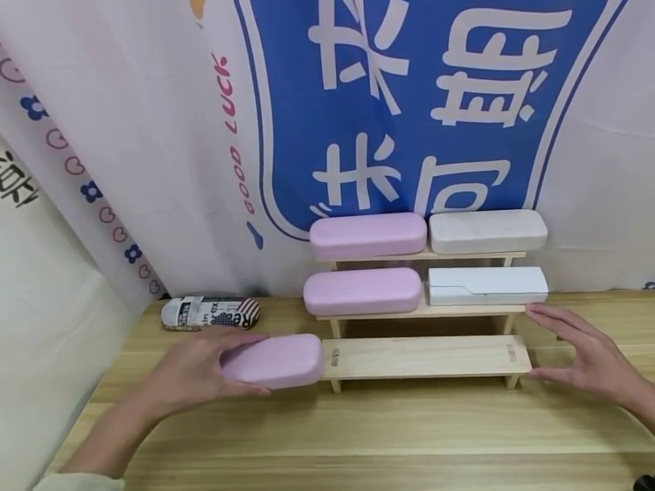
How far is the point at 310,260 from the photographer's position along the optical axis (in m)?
0.67

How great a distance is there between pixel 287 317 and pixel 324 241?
0.803ft

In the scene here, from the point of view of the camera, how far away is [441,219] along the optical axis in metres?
0.57

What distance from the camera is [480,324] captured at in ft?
2.19

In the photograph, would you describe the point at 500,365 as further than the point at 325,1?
Yes

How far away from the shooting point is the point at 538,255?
1.997 feet

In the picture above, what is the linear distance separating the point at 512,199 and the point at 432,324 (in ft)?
0.88

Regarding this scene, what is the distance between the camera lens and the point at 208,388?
1.557 feet

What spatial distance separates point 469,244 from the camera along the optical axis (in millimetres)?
541

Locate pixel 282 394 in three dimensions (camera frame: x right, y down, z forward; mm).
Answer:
(-62, 233, 593)

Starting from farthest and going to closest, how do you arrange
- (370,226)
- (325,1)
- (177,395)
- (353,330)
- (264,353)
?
1. (353,330)
2. (370,226)
3. (264,353)
4. (177,395)
5. (325,1)

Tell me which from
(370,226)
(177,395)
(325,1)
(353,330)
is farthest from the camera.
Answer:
(353,330)

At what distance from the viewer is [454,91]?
0.41 metres

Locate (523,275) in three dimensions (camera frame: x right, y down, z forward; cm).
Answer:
(27.1, 4.7, 53.5)

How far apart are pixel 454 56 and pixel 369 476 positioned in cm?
53.4

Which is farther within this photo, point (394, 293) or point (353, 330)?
point (353, 330)

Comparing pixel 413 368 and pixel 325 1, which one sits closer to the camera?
pixel 325 1

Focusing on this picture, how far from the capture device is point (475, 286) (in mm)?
532

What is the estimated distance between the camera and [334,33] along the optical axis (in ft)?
1.41

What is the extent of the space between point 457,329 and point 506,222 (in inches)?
9.17

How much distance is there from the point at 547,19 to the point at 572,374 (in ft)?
1.45

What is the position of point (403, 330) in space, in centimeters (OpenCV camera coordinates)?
(13.2, 16.5, 70.0)

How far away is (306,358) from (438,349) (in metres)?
0.20
